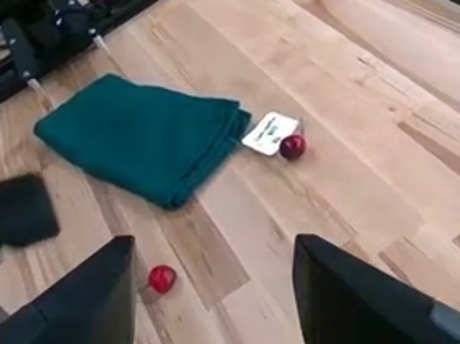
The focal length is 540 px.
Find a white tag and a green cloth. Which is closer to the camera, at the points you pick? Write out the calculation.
White tag: at (277, 125), depth ≈ 51.8 cm
Green cloth: at (149, 137), depth ≈ 57.1 cm
Comparison: 51.8 < 57.1
Closer to the camera: white tag
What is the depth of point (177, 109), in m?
0.574
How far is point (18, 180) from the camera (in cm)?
33.2
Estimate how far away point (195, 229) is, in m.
0.482
